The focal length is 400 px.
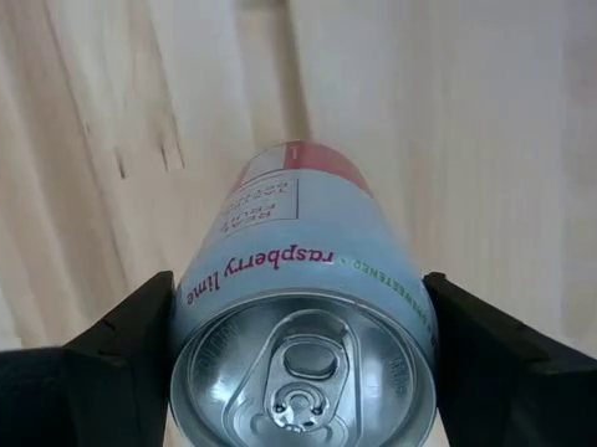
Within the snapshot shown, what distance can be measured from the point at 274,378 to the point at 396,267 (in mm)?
35

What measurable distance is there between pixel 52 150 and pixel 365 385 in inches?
8.75

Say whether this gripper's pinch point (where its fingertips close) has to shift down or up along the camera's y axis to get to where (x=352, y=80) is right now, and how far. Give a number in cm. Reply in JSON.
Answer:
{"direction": "up", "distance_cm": 8.7}

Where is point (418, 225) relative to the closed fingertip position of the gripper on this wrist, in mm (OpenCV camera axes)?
(61, -18, 106)

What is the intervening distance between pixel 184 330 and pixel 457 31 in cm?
18.9

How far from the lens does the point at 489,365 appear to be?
0.071 meters

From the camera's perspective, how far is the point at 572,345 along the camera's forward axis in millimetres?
247

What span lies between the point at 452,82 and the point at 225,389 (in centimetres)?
18.0

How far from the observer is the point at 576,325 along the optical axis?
0.244 metres

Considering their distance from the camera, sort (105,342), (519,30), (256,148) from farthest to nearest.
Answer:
(256,148)
(519,30)
(105,342)

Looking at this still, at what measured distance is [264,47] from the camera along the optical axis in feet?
0.740

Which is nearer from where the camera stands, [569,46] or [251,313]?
[251,313]

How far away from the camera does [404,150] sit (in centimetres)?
20.5

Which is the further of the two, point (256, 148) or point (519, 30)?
point (256, 148)

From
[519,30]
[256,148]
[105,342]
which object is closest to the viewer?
[105,342]

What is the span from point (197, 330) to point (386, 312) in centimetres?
3.6

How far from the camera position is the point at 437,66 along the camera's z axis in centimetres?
19.8

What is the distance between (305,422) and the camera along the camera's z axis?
84 millimetres

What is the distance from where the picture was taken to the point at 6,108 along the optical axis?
21.4 centimetres

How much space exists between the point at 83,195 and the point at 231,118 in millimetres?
100

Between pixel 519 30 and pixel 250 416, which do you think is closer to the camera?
pixel 250 416

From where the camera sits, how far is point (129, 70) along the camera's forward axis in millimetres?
219

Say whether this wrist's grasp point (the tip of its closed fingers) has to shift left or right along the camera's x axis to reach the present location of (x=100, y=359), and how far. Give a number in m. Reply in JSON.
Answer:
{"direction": "left", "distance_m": 0.028}

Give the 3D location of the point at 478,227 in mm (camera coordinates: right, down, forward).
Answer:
(94, 2, 220)

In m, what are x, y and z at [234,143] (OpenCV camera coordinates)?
(-0.038, -0.047, 0.236)

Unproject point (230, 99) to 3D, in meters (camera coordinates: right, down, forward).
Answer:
(-0.039, -0.071, 0.229)

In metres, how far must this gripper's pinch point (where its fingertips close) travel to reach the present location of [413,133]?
0.126
